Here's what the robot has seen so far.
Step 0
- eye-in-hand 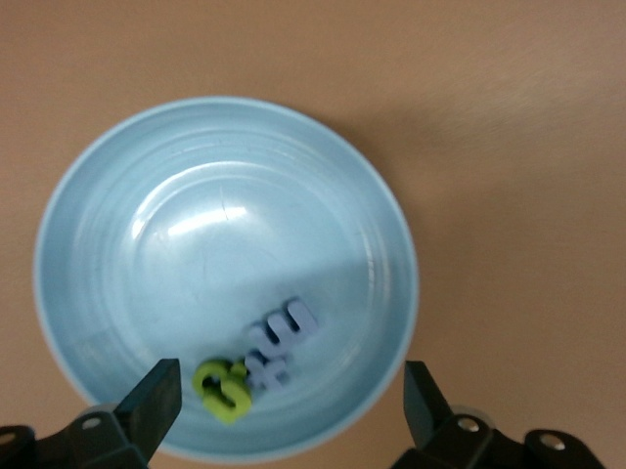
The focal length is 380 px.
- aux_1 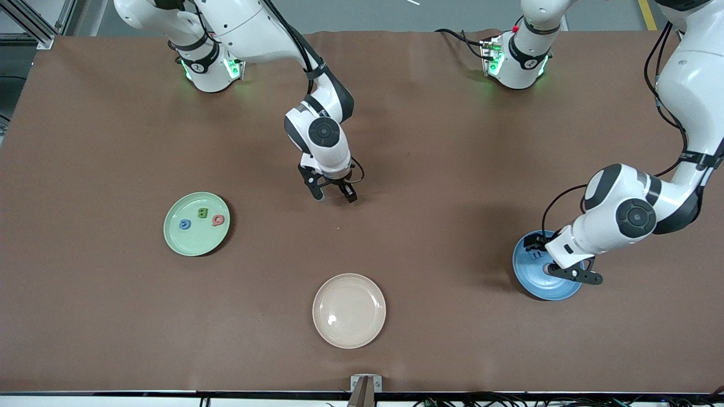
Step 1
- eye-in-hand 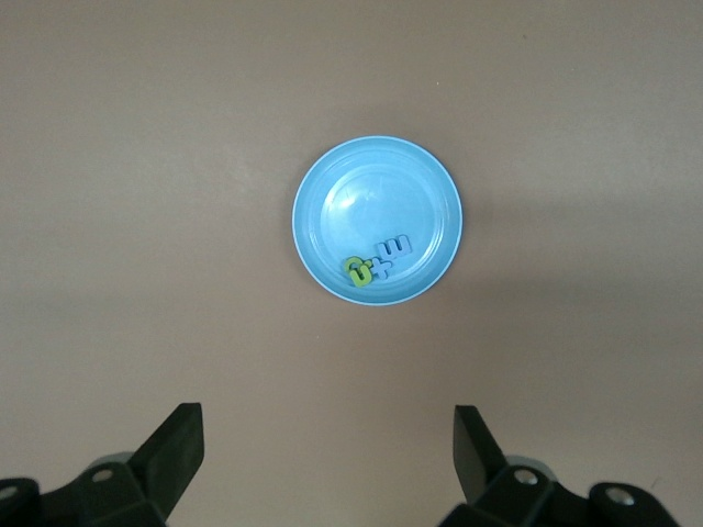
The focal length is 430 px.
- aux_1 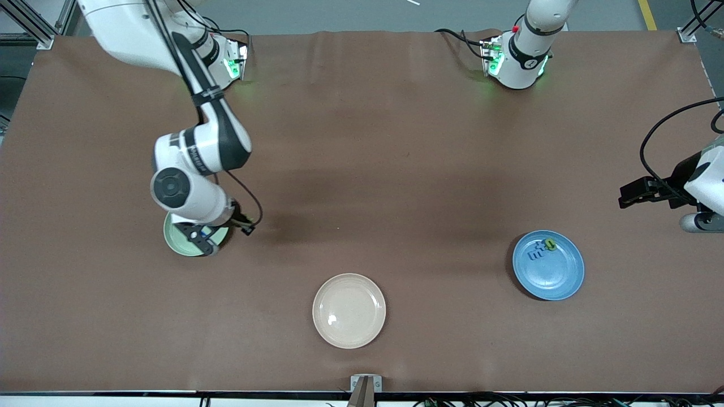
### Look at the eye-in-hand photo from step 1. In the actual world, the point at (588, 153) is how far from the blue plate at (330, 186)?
310 millimeters

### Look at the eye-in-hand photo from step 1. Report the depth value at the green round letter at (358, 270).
526 millimeters

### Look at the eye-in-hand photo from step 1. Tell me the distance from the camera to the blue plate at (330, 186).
514 millimeters

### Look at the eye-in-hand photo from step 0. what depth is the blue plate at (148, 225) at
213 millimeters

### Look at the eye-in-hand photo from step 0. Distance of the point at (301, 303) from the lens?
220 millimeters

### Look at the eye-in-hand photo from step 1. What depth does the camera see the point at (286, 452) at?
585 millimeters

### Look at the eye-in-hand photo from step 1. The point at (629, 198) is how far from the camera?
511 millimeters

